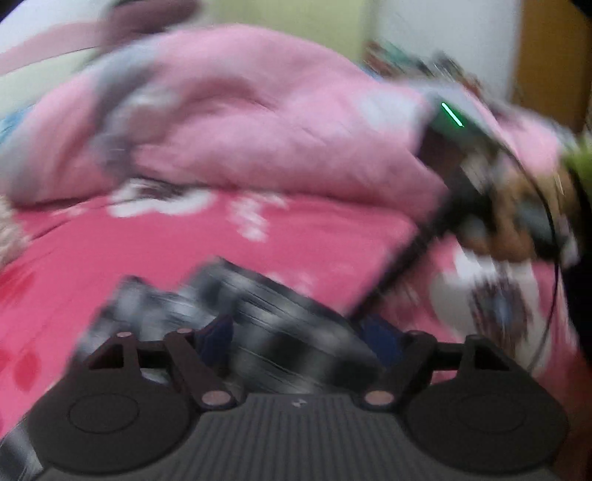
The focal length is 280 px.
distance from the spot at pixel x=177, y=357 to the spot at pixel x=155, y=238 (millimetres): 305
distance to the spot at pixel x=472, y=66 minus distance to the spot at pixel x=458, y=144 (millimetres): 1111
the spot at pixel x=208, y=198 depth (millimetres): 404
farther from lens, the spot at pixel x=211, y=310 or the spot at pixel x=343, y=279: spot at pixel x=343, y=279
